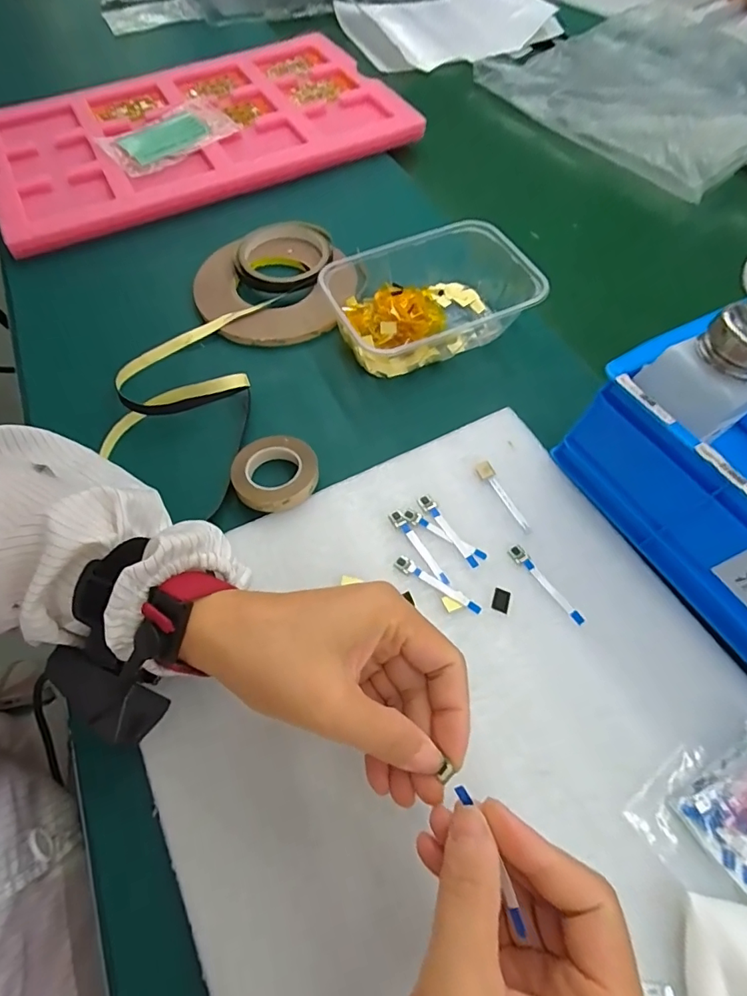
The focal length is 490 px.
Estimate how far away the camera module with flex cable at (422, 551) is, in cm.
33.0
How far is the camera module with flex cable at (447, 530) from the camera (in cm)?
33.6
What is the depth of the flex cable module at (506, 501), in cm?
34.6
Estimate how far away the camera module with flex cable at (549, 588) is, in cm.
31.5
